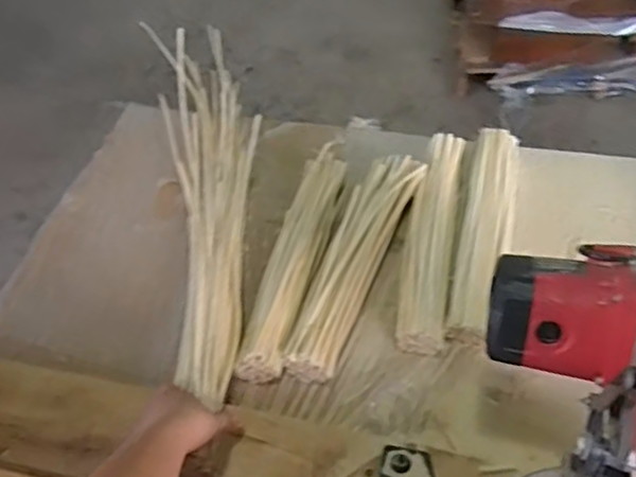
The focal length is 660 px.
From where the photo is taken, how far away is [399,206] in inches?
38.20

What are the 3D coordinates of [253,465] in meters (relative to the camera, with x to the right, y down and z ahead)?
(-0.072, 0.255, 0.744)

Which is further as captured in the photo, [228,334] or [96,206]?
[96,206]

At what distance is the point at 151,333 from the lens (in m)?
0.902

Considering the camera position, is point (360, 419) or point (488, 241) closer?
point (360, 419)

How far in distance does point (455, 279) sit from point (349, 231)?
0.159 m

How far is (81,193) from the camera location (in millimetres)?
1089

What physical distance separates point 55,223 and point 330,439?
57.1cm

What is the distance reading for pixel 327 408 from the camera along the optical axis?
2.672ft

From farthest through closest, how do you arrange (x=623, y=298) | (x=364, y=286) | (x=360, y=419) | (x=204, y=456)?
(x=364, y=286)
(x=360, y=419)
(x=204, y=456)
(x=623, y=298)

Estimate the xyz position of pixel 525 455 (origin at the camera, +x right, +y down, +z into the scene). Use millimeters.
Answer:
(237, 248, 760)

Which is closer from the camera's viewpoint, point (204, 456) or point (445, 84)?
point (204, 456)

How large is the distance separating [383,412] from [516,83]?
1.835 m

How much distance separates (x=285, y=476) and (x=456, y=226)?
1.376ft

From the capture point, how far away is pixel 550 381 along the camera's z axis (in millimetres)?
809

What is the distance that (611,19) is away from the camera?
2.165m

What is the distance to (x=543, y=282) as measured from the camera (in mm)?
575

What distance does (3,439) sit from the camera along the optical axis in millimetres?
784

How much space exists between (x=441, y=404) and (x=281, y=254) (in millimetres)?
288

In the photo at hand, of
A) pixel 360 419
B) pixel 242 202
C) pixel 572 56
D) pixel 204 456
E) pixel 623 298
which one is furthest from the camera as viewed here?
pixel 572 56

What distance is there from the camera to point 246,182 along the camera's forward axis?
1.028 m

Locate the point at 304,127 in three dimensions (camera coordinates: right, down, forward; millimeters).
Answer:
(-23, -195, 1169)

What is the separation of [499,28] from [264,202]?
5.289 ft
